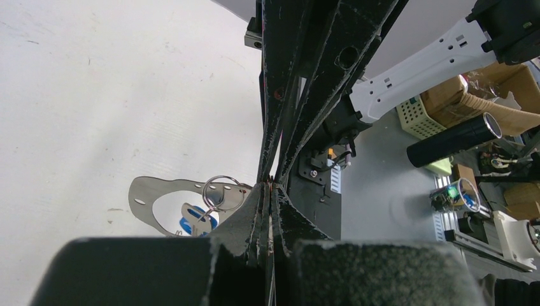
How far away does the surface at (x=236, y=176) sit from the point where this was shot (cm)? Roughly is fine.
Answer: 47 centimeters
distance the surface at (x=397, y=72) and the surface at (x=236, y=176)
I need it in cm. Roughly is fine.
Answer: 31 centimeters
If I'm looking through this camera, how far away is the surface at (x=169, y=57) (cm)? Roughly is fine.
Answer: 49 centimeters
